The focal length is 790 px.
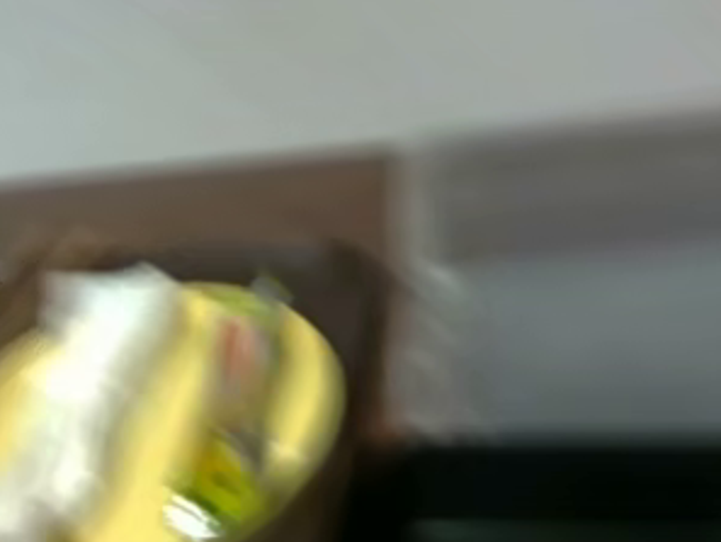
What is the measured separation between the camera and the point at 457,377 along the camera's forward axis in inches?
14.54

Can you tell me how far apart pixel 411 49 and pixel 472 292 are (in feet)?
0.82

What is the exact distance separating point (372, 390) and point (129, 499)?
0.12 m

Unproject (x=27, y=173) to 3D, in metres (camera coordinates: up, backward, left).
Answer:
(0.086, -0.683, 0.292)

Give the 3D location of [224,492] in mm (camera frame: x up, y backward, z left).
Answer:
(-88, -322, 54)

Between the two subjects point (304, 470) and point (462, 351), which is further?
point (462, 351)

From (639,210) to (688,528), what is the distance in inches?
6.00

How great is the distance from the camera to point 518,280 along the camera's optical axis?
0.40 m

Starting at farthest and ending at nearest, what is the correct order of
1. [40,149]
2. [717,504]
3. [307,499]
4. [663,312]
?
[40,149] > [663,312] > [307,499] > [717,504]

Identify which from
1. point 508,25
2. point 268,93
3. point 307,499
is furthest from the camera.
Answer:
point 268,93

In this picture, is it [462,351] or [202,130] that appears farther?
[202,130]

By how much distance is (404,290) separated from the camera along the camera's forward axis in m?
0.44

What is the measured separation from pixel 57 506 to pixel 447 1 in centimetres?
41.8

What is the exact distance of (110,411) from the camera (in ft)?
1.25

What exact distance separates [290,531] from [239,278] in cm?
19.3

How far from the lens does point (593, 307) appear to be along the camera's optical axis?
0.38 meters

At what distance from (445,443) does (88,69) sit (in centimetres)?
47.1

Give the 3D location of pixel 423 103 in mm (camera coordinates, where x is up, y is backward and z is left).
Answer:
(131, -607, -49)

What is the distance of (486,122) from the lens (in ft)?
2.00

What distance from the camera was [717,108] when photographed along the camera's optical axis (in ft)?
1.91

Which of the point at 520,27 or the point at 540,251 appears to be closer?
the point at 540,251

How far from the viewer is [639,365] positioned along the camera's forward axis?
1.127 ft

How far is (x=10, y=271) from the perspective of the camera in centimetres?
52.6
